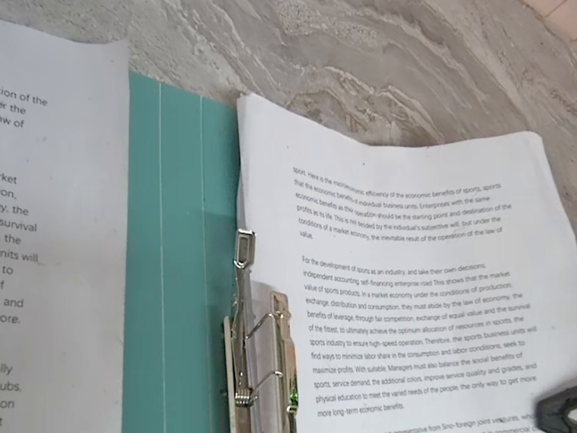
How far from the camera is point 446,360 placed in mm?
299

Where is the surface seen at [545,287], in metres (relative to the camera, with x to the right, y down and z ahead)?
(0.173, 0.047, 0.344)

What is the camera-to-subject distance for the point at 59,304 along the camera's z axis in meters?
0.186

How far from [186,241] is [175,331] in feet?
0.129

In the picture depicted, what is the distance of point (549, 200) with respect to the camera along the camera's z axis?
38.0 cm

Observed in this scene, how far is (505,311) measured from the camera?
0.330m

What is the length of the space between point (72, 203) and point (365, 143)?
189mm

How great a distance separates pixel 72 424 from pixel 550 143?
0.486m

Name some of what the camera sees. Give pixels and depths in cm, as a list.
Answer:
- metal clip (264, 387): 20.7 cm

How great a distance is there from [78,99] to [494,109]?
353 millimetres

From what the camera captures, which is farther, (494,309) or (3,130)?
(494,309)

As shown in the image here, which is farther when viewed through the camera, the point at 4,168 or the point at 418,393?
the point at 418,393

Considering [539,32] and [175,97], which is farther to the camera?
[539,32]

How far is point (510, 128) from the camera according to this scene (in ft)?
1.528

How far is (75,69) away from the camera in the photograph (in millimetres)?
231

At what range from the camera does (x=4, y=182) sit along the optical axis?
19.4 centimetres

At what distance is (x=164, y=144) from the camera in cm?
24.3

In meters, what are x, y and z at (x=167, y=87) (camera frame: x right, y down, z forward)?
(-0.057, -0.054, 0.257)
